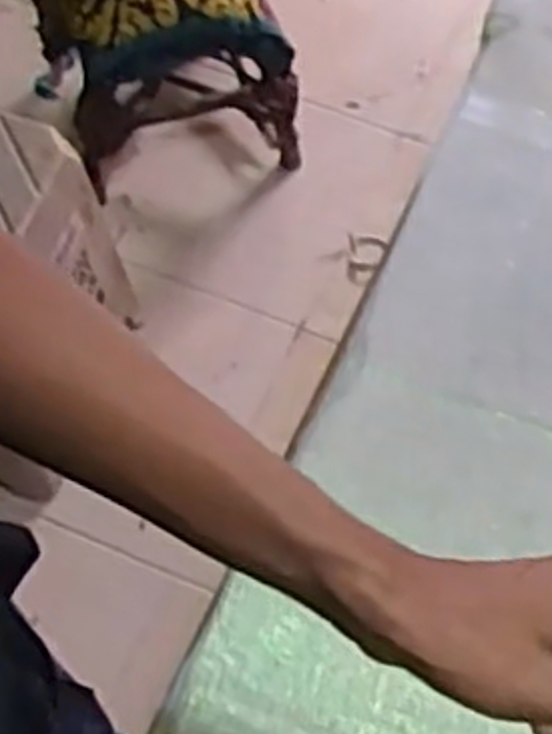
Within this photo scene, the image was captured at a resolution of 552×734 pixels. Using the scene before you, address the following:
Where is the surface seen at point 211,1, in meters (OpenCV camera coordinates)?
(-0.084, -0.479, 1.570)

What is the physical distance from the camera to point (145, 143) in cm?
185.8

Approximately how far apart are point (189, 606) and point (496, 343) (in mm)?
745

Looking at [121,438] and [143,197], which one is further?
[143,197]

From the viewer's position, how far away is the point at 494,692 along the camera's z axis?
1.498 feet

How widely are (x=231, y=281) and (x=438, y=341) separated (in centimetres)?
92.2

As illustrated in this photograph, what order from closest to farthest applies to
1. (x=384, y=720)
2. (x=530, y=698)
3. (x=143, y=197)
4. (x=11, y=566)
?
(x=530, y=698), (x=11, y=566), (x=384, y=720), (x=143, y=197)

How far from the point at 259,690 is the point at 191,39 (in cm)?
100.2

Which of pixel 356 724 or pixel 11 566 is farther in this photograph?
pixel 356 724

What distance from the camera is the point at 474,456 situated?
0.87 metres

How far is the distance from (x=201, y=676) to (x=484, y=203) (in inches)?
16.79

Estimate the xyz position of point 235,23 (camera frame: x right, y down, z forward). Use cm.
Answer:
(-5.3, -45.1, 157.3)

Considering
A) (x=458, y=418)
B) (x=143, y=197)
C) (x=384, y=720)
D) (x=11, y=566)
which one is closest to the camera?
(x=11, y=566)

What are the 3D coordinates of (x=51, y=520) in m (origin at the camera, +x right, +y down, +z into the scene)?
(-0.288, 0.196, 1.603)

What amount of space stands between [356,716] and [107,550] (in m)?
0.85

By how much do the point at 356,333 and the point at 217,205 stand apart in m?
1.01

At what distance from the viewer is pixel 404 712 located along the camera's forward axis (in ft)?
2.54

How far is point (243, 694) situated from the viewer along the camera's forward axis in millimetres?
788

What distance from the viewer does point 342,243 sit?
1.85 metres

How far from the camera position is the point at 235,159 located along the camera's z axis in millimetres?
1904

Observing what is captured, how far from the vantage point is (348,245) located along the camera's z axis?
1.85m

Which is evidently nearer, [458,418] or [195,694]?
[195,694]

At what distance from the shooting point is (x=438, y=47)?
203.0cm
